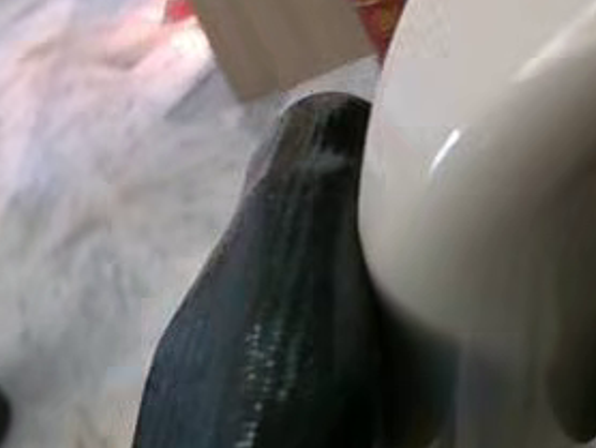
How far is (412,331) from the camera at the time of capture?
67 millimetres

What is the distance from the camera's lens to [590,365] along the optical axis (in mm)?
69

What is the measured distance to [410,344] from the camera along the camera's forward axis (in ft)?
0.224

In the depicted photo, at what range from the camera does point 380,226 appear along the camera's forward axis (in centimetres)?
6.6

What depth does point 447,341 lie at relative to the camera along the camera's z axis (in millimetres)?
66
